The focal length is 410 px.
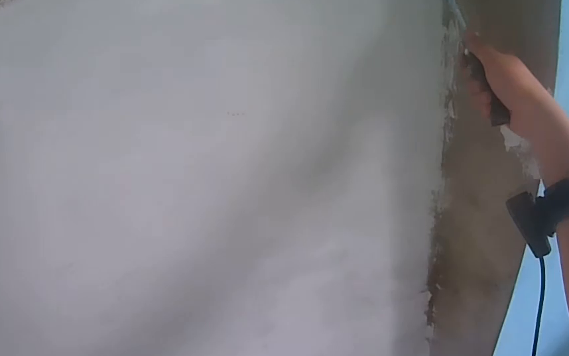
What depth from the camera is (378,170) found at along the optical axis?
62.8 centimetres

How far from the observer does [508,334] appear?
0.621 m

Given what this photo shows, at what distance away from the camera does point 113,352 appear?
65.5 cm

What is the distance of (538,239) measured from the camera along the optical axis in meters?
0.346

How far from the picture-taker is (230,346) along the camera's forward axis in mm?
730

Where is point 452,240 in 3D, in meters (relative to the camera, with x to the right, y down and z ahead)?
(0.295, 0.113, 0.674)

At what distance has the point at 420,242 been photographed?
0.735m

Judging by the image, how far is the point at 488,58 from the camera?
376mm

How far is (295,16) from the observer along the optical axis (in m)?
0.472

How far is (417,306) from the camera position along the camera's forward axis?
0.831 m
